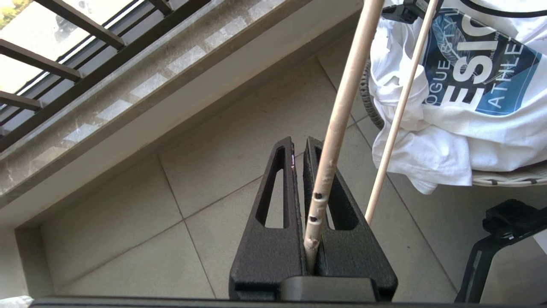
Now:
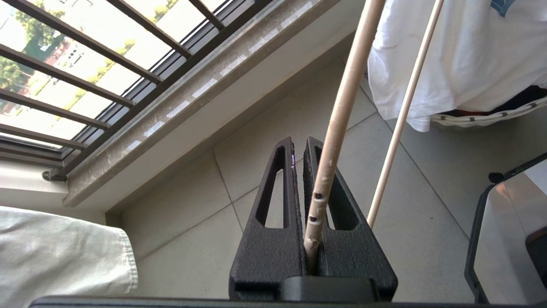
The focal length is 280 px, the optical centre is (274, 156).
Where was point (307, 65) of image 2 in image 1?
[276, 62]
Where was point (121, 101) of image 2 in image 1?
[19, 103]
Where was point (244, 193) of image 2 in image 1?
[199, 209]
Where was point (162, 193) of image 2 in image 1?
[94, 204]
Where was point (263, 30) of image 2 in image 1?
[225, 19]
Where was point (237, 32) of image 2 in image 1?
[190, 18]
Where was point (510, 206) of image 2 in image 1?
[515, 274]
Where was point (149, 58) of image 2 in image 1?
[60, 45]
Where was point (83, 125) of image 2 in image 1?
out of view
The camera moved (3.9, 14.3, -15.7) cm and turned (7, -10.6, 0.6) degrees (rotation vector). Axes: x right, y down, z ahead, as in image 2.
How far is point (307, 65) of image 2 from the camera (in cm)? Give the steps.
Same point in image 1: (276, 62)
Lens distortion: small
Without the rotation = (276, 62) rotated by (-7, 10.6, -0.6) degrees = (327, 97)
Disparity in y = 97 − 65 = 32 px
Pixels from centre = 97 − 156 = -59 px
Depth = (focal length × move down − pixels from centre × move ahead) ÷ disparity = (280 × 14.3 − (-59) × (-15.7)) ÷ 32 = (4004 − 926.3) ÷ 32 = 3077.7 ÷ 32 = 96.2 cm
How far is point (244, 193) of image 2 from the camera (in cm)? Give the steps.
Same point in image 1: (199, 209)
Lens distortion: small
Without the rotation = (199, 209) rotated by (-7, 10.6, -0.6) degrees = (252, 244)
Disparity in y = 244 − 193 = 51 px
Pixels from centre = 244 − 156 = 88 px
Depth = (focal length × move down − pixels from centre × move ahead) ÷ disparity = (280 × 14.3 − 88 × (-15.7)) ÷ 51 = (4004 − (-1381.6)) ÷ 51 = 5385.6 ÷ 51 = 105.6 cm
